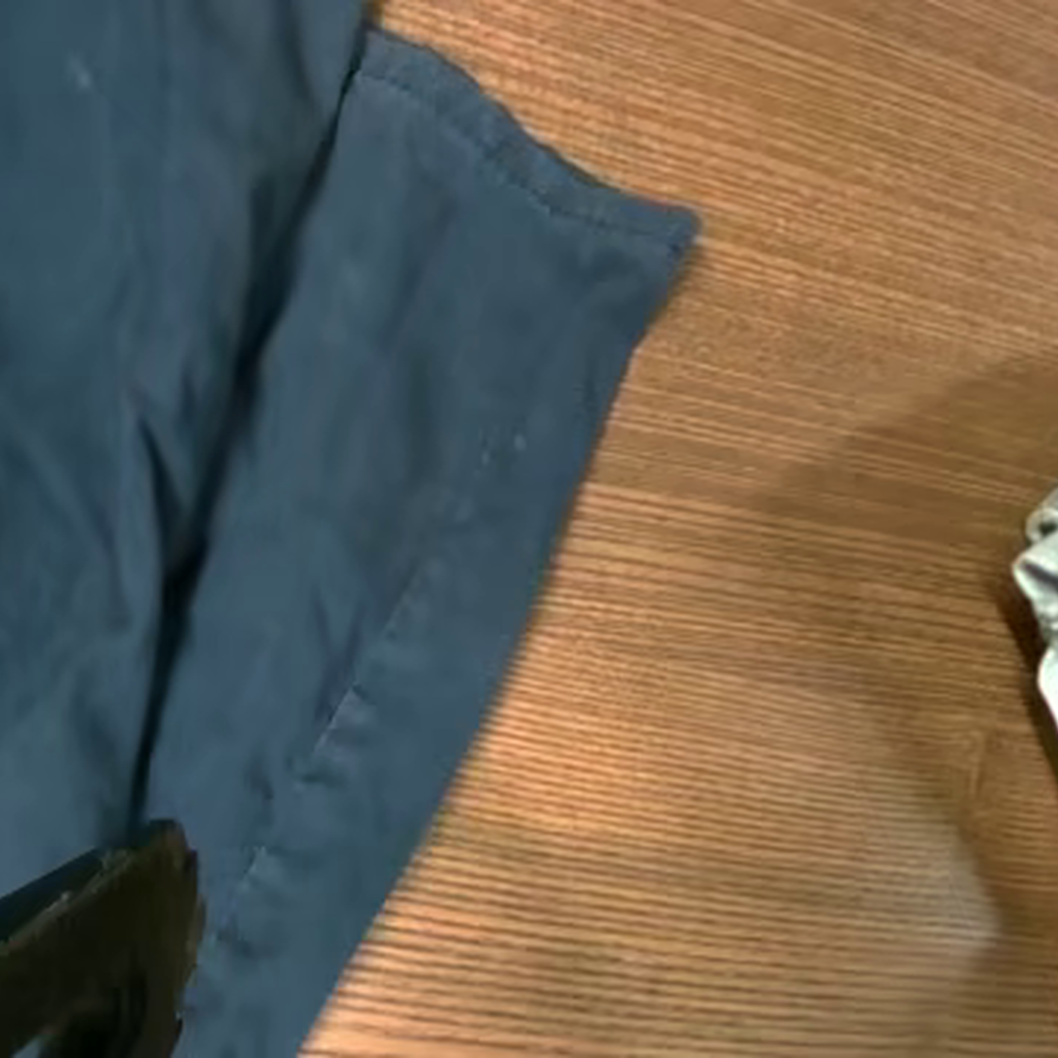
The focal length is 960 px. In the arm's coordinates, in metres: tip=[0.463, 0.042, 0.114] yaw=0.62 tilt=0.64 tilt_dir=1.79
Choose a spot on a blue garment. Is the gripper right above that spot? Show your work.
Blue garment: pixel (192, 307)
Going straight down, the gripper lands at: (509, 748)
Error right in the picture ≈ -0.067 m
Error up in the picture ≈ 0.088 m
Picture right, in the arm's axes = (cos(yaw), sin(yaw)) = (cos(0.62), sin(0.62)) = (0.814, 0.581)
Picture up, in the arm's axes = (-sin(yaw), cos(yaw)) = (-0.581, 0.814)
Move = error right × picture right + error up × picture up = -0.067 × (0.814, 0.581) + 0.088 × (-0.581, 0.814) = (-0.106, 0.033) m
Goal = tip + move = (0.463, 0.042) + (-0.106, 0.033) = (0.357, 0.075) m
Distance to move = √((-0.106)² + 0.033²) = 0.111 m
Lined up (within 0.02 m)? 0.111 ≥ 0.02, so no
